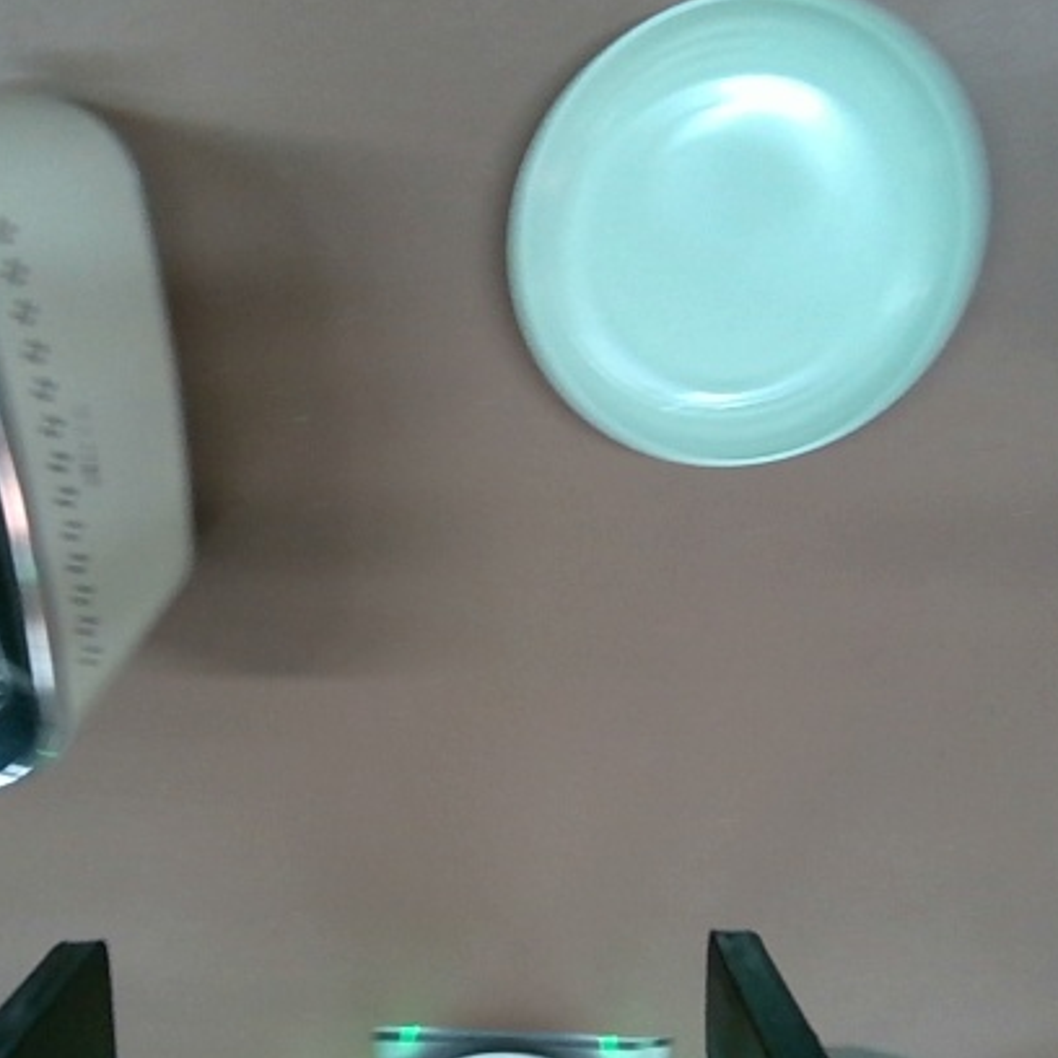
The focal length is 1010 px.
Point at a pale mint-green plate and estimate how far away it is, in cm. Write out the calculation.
Pixel: (750, 203)
Edges: (657, 18), (842, 435)
Size in pixels = √((842 − 657)² + (435 − 18)²) = 456 px
True size ≈ 20.0 cm
Distance from the camera = focal length × true size / size in pixels = 1010 × 20.0 / 456 = 44.3 cm
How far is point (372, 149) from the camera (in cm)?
44.8
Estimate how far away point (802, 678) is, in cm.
55.0
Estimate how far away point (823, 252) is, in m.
0.452
